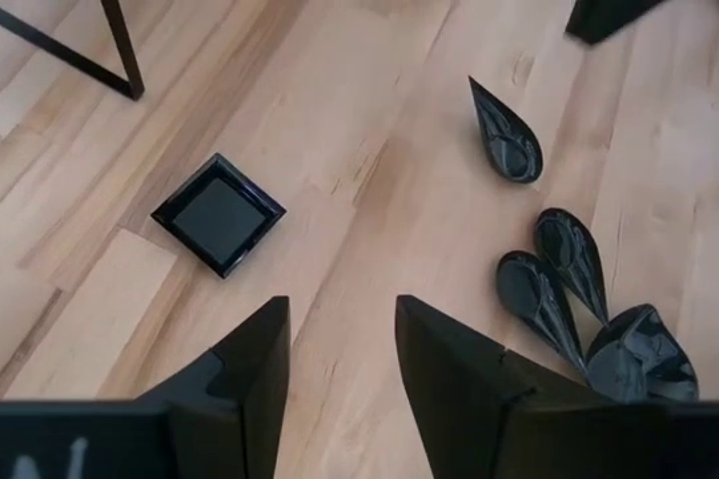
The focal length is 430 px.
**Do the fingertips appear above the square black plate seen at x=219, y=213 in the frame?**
No.

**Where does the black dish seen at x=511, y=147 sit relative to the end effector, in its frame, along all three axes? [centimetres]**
15.4 cm right, 1.1 cm up and 25.6 cm forward, gripper frame.

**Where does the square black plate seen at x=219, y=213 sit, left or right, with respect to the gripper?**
I'm going with left.

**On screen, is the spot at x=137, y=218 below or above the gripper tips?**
The spot at x=137, y=218 appears above the gripper tips in the image.

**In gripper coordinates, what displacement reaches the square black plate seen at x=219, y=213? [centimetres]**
In gripper coordinates, the offset from the fingertips to the square black plate seen at x=219, y=213 is 7.0 cm left, 2.4 cm down and 18.2 cm forward.

